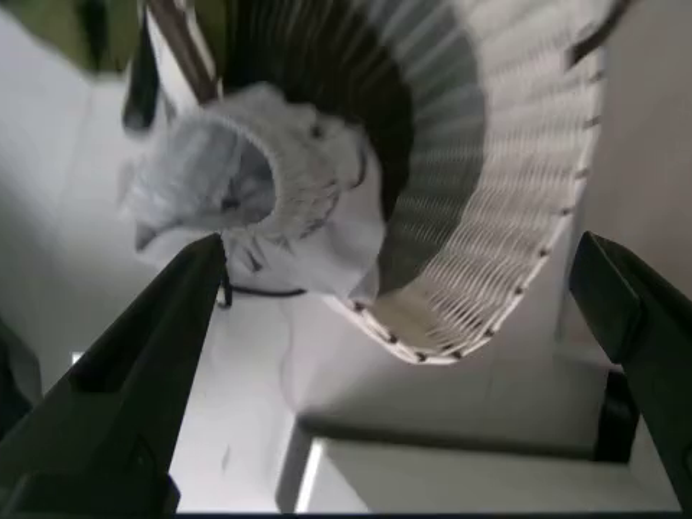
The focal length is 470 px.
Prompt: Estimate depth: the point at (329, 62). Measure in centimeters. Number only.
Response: 71.7

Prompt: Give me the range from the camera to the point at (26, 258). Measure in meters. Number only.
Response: 0.646

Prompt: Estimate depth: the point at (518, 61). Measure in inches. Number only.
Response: 18.0

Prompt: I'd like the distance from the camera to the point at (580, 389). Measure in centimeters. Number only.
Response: 107.6

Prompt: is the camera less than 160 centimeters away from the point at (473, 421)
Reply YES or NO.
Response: YES

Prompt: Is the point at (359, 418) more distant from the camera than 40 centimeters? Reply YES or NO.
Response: YES

